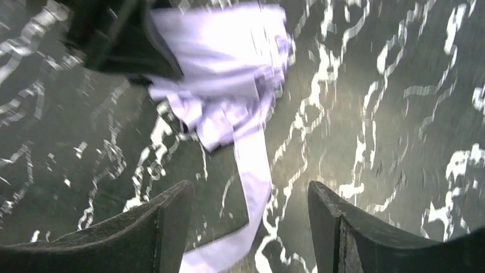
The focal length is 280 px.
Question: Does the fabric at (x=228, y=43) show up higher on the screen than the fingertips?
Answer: Yes.

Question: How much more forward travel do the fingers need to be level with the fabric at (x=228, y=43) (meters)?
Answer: Approximately 0.146 m.

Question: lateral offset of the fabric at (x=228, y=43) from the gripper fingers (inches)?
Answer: It's 0.8 in to the left.

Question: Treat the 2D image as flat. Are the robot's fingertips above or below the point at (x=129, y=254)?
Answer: In the 2D image, the robot's fingertips are above the point at (x=129, y=254).

